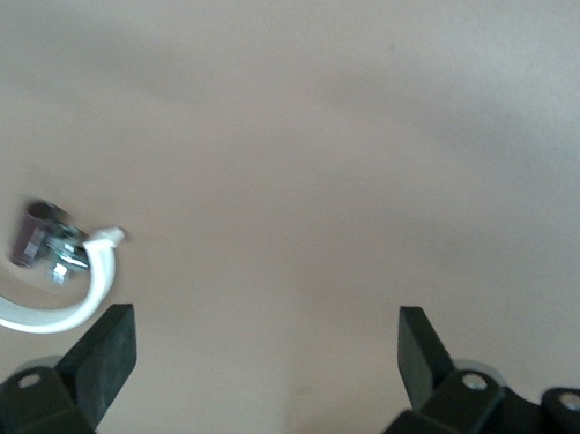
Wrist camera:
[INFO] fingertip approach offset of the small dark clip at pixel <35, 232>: 247 mm
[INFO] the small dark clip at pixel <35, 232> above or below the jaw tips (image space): Above
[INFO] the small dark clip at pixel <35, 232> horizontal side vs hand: Left
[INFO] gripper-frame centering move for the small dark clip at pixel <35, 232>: Left: 231 mm / down: 25 mm
